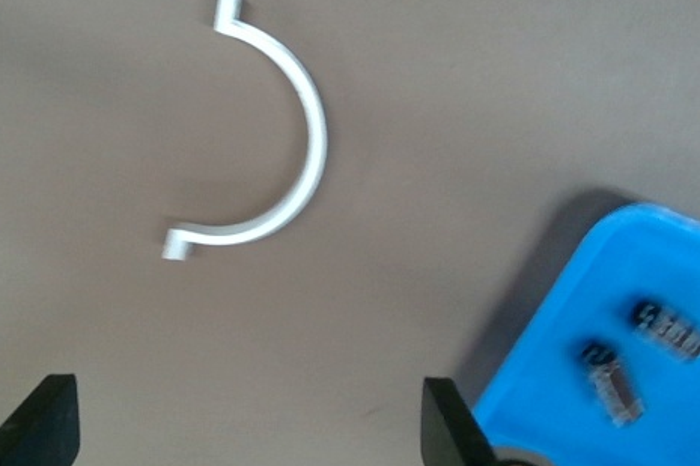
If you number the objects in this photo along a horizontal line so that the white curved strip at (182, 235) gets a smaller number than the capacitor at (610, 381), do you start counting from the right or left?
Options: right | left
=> left
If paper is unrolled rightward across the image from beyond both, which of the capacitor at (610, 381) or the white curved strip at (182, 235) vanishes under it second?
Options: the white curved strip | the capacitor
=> the capacitor
